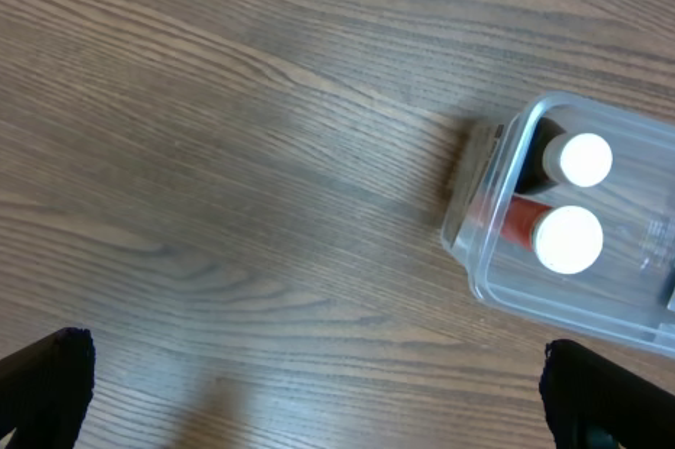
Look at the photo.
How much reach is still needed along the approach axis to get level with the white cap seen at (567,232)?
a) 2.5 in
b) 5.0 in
b
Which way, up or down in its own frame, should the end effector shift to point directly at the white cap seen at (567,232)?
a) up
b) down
b
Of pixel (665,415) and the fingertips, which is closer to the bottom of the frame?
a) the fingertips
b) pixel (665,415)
b
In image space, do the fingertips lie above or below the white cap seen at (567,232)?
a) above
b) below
b
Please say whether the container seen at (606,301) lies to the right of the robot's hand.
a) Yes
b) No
a
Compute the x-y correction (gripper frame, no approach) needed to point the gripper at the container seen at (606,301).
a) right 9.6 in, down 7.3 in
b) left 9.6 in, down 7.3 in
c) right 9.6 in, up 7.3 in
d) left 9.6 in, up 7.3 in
a
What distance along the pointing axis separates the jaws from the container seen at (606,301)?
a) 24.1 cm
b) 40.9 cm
a
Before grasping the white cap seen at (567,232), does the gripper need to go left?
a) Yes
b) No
b
